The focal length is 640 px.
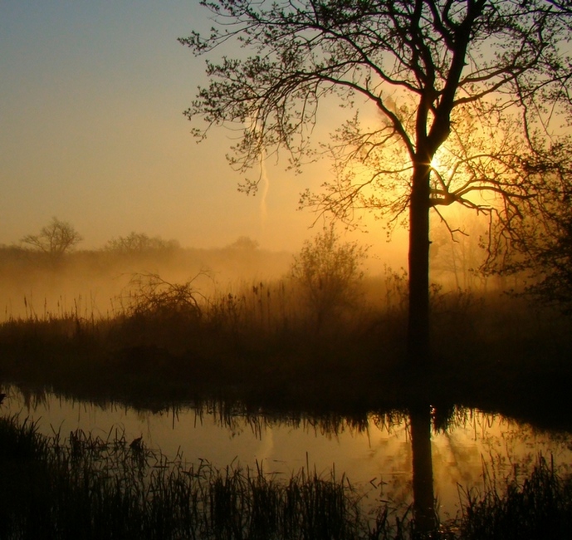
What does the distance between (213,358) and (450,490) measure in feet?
28.3

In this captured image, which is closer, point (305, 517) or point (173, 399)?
point (305, 517)

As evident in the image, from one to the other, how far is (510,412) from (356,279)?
8.89 metres

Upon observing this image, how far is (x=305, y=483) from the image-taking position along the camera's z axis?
6539mm

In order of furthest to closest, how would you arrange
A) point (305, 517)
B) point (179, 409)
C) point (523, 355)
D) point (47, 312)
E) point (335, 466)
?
point (47, 312)
point (523, 355)
point (179, 409)
point (335, 466)
point (305, 517)

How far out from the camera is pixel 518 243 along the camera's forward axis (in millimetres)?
13172

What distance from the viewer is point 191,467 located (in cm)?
749

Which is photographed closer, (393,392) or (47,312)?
(393,392)

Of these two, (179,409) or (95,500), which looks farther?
(179,409)

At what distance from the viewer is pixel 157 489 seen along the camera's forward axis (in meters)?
6.57

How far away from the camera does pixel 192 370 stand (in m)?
14.2

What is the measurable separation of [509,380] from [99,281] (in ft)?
182

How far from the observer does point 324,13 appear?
1290 centimetres

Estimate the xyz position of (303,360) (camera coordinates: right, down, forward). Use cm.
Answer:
(38, 198, 1407)

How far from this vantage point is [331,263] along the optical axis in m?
19.0

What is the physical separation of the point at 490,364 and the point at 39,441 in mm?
9019

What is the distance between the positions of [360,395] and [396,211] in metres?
4.50

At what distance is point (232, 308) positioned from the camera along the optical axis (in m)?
17.5

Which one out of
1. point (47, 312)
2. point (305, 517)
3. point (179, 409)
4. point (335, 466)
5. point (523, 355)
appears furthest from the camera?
point (47, 312)

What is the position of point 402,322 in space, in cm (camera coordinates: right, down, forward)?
(276, 125, 1530)

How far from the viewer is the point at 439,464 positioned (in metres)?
7.88

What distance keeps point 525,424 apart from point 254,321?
365 inches

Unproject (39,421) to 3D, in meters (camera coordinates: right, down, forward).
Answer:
(-4.07, 2.50, 10.64)
